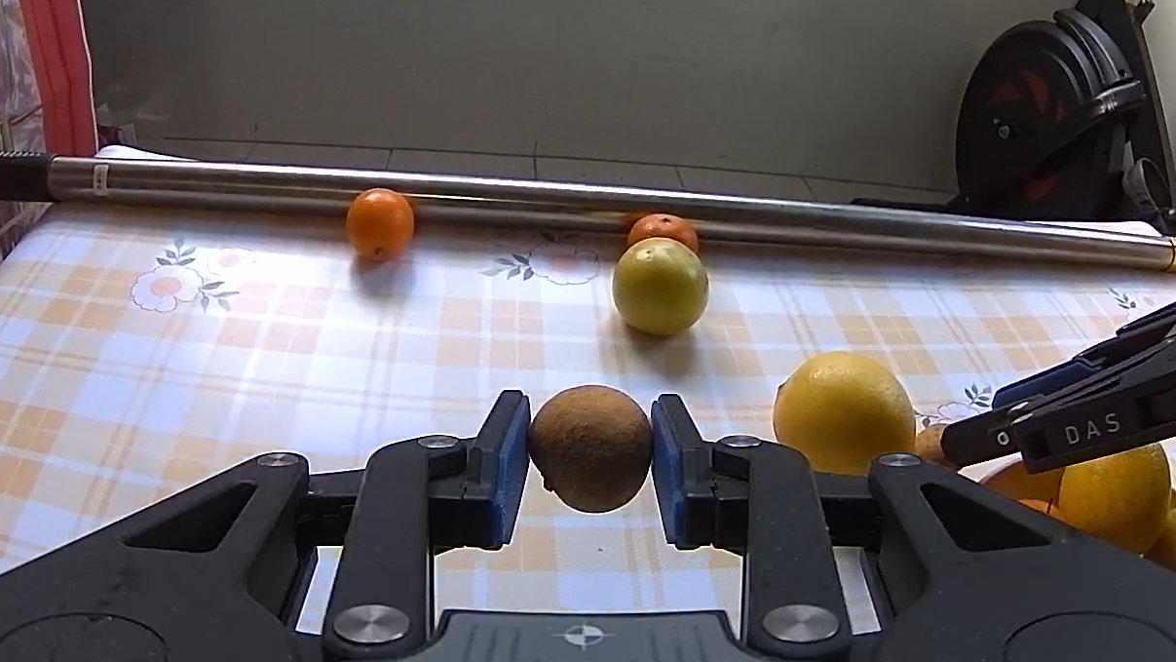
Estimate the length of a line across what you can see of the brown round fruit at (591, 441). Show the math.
True size ≈ 2.5 cm
Endpoints: (591, 384), (591, 513)
Apparent size = 513 − 384 = 129 px
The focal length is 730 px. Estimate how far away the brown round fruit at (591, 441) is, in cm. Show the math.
Depth = focal length × true size ÷ apparent size = 730 × 2.5 ÷ 129 = 14.1 cm
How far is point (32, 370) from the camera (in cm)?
26.6
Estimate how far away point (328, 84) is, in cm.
138.4
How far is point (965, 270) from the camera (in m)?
0.44
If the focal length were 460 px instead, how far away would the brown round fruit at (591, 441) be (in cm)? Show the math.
Depth = focal length × true size ÷ apparent size = 460 × 2.5 ÷ 129 = 8.9 cm
